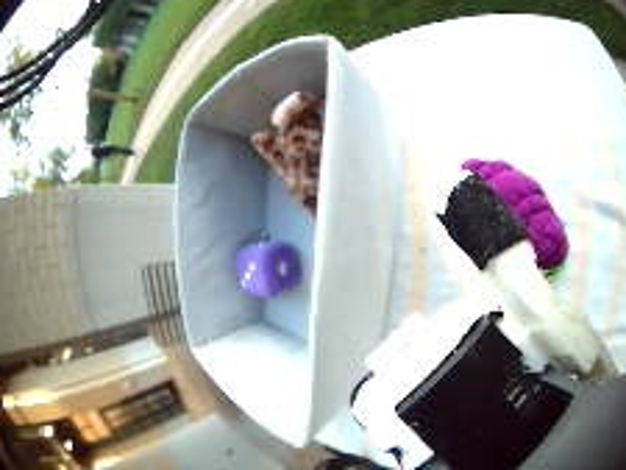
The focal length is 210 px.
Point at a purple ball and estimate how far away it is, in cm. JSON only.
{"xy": [268, 265], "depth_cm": 26.9}
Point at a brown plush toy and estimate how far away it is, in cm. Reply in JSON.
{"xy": [290, 146], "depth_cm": 17.0}
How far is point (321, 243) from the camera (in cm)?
11.1
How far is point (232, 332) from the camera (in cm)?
32.2
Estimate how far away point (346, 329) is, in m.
0.155
